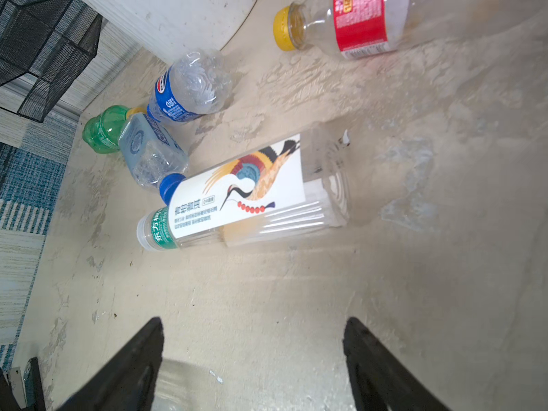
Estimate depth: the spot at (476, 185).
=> Roughly 13.7 cm
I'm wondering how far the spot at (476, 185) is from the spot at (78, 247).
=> Roughly 56.6 cm
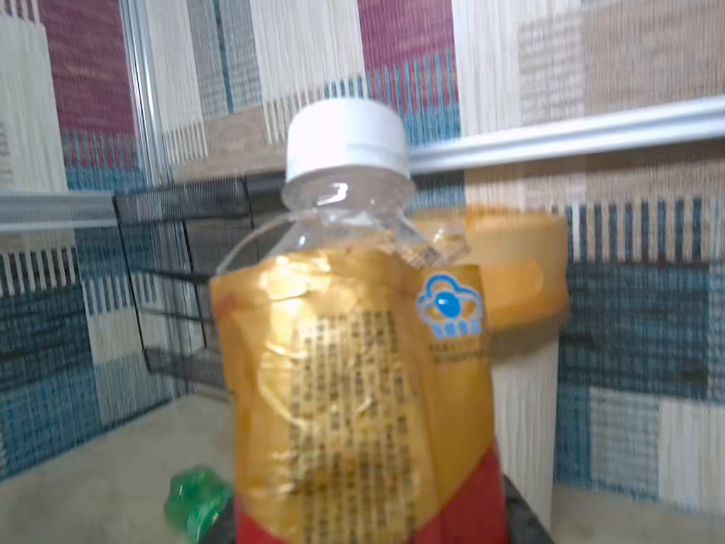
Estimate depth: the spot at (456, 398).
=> Roughly 7.8 cm
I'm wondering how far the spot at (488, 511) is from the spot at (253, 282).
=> Roughly 5.7 cm
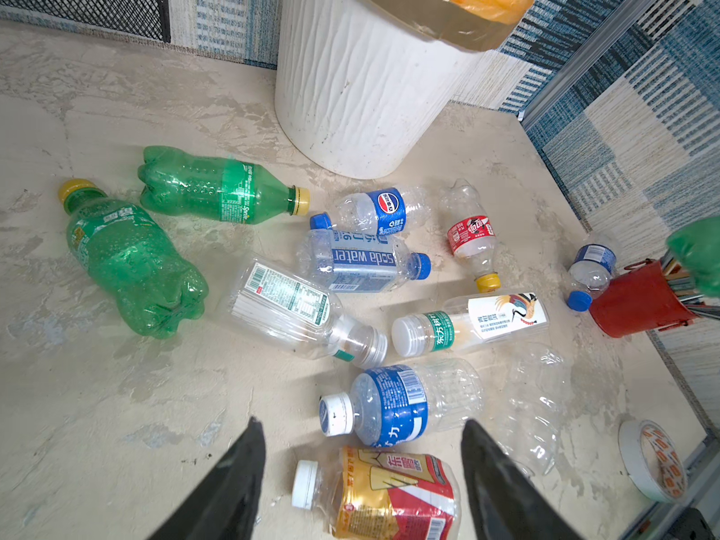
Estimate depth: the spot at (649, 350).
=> Roughly 55.4 cm
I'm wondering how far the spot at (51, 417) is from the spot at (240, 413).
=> Roughly 12.9 cm
